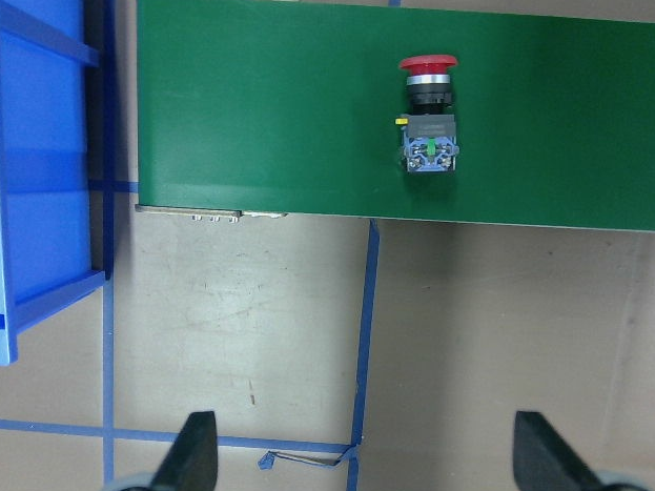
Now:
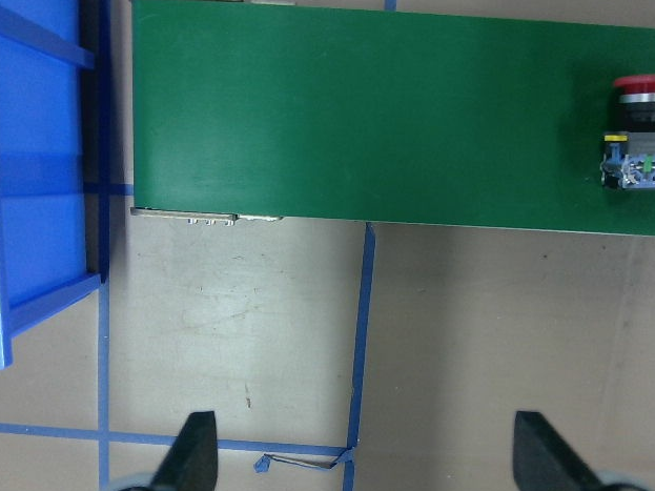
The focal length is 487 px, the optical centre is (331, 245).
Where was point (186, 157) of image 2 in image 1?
[190, 153]
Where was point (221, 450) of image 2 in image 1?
[224, 448]
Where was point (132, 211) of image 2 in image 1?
[137, 208]
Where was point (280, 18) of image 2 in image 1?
[283, 14]
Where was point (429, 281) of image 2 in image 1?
[433, 278]
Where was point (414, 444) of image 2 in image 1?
[418, 441]
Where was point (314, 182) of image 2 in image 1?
[318, 179]
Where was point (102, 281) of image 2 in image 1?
[107, 278]
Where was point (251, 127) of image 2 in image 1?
[255, 124]
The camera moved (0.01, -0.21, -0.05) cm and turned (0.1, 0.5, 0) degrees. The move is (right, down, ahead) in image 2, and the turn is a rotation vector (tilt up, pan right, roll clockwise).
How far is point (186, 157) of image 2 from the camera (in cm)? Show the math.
In image 1: (190, 153)
Lens distortion: small
Without the rotation = (190, 153) rotated by (-0.1, -0.5, 0) degrees = (185, 154)
Parallax in y = 154 − 157 = -3 px, too small to triangulate
Depth ≈ 36.1 cm
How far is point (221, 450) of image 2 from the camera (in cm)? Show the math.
In image 1: (224, 448)
Lens distortion: small
Without the rotation = (224, 448) rotated by (-0.1, -0.5, 0) degrees = (219, 449)
Parallax in x = 219 − 221 = -2 px, too small to triangulate
Depth ≈ 47.2 cm
